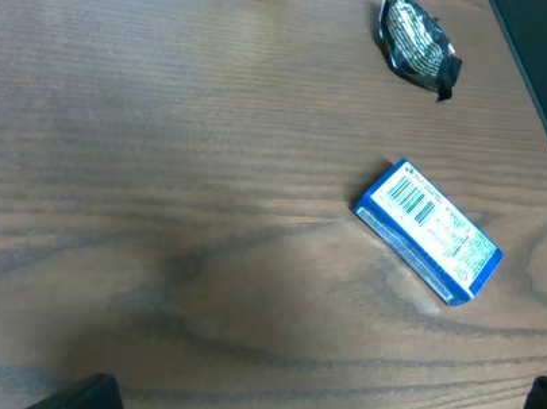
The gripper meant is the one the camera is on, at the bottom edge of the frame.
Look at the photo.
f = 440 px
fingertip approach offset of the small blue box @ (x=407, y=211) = 13.9 cm
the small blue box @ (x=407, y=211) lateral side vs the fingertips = right
